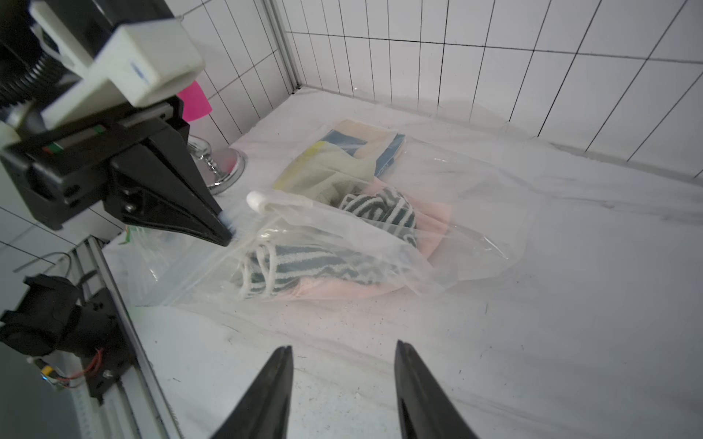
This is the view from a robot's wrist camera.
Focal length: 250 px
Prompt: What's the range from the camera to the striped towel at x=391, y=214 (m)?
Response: approximately 0.414 m

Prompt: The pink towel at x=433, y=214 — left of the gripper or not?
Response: no

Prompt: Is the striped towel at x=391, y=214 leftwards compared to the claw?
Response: no

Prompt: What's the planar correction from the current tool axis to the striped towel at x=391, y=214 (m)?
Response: 0.079 m to the right / 0.090 m down

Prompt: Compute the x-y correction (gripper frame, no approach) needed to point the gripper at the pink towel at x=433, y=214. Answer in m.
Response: 0.156 m to the right / 0.098 m down

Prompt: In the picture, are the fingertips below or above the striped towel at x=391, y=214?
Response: below

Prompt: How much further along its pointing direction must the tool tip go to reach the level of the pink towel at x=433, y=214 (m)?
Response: approximately 0.331 m

